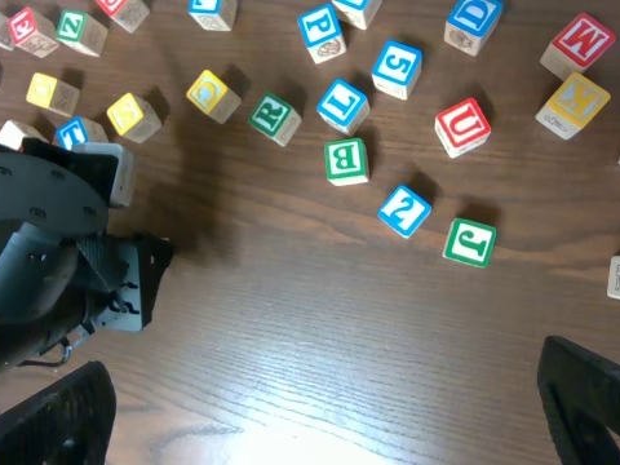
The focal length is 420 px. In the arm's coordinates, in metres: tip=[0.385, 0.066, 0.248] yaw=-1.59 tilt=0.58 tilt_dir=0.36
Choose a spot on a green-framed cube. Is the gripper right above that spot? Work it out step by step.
Green-framed cube: pixel (472, 238)
Where the gripper would land: (385, 307)
Offset right in the picture: about 0.064 m
Offset up in the picture: about 0.053 m
Picture right, in the arm's axes = (cos(yaw), sin(yaw)) = (cos(-1.59), sin(-1.59)) = (-0.019, -1.000)
Picture up, in the arm's axes = (-sin(yaw), cos(yaw)) = (1.000, -0.019)
Move = offset right * picture right + offset up * picture up = 0.064 * (-0.019, -1.000) + 0.053 * (1.000, -0.019) = (0.052, -0.065) m
New position = tip + move = (0.385, 0.066) + (0.052, -0.065) = (0.437, 0.001) m
Length of the move = sqrt(0.052^2 + (-0.065)^2) = 0.083 m
Lined up (within 0.02 m)? 0.083 >= 0.02, so no
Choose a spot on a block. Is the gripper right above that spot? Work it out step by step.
Block: pixel (580, 44)
Where the gripper would land: (385, 307)
Offset right in the picture: about 0.139 m
Offset up in the picture: about 0.188 m
Picture right, in the arm's axes = (cos(yaw), sin(yaw)) = (cos(-1.59), sin(-1.59)) = (-0.019, -1.000)
Picture up, in the arm's axes = (-sin(yaw), cos(yaw)) = (1.000, -0.019)
Move = offset right * picture right + offset up * picture up = 0.139 * (-0.019, -1.000) + 0.188 * (1.000, -0.019) = (0.185, -0.143) m
New position = tip + move = (0.385, 0.066) + (0.185, -0.143) = (0.570, -0.077) m
Length of the move = sqrt(0.185^2 + (-0.143)^2) = 0.234 m
Lined up (within 0.02 m)? 0.234 >= 0.02, so no
